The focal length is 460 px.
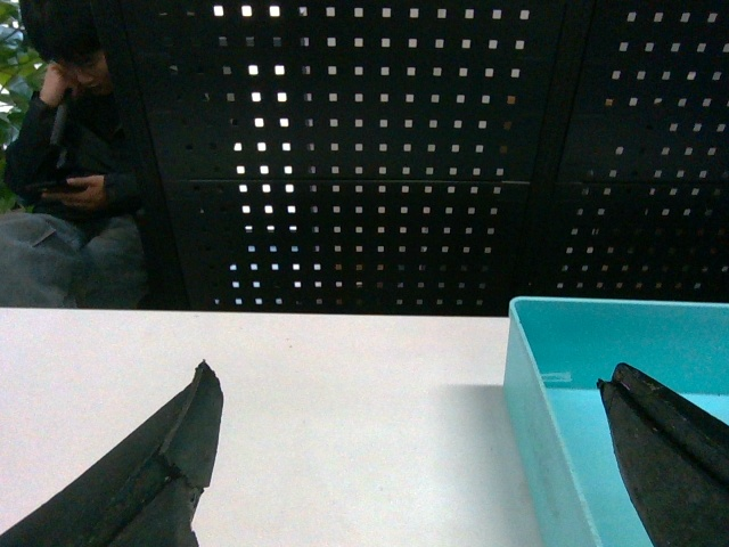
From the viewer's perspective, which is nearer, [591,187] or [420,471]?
[420,471]

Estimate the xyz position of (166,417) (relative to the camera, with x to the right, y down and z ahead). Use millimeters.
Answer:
(-37, 23, 81)

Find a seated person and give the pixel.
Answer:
(68, 148)

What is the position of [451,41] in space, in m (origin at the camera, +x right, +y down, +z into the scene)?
(0.105, -0.334, 0.628)

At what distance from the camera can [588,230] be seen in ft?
2.594

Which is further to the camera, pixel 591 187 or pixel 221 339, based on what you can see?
pixel 591 187

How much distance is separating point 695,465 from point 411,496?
0.310 meters

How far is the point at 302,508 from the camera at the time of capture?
0.346m

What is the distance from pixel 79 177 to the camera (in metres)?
1.097

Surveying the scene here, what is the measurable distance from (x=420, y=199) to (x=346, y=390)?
402mm

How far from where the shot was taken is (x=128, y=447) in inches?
2.92

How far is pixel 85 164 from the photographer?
1108mm

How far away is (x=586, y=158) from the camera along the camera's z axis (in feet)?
2.371

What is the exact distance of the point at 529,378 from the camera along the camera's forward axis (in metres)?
0.341

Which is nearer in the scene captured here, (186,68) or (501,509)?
(501,509)

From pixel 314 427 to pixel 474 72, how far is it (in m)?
0.529

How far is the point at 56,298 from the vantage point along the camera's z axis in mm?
918

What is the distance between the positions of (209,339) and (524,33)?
57.2cm
